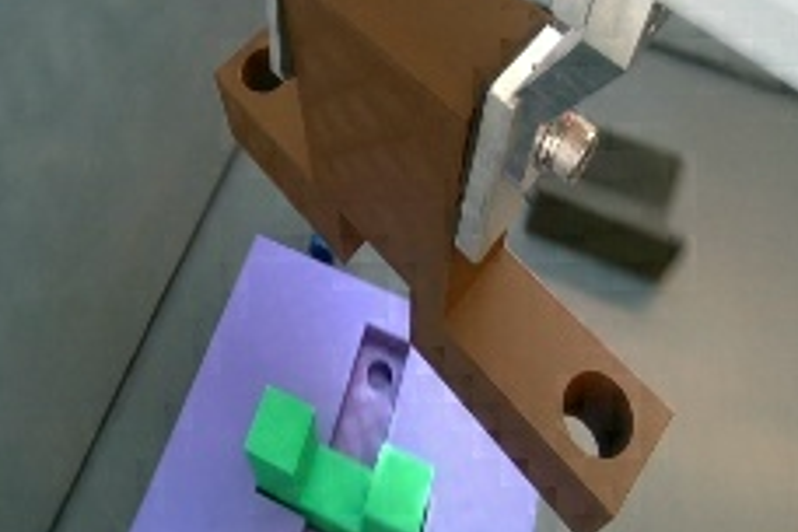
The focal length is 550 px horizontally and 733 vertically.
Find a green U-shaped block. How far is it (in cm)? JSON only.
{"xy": [379, 509], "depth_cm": 28.8}
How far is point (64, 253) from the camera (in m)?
0.403
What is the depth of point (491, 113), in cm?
11.2
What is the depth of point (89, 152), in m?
0.422
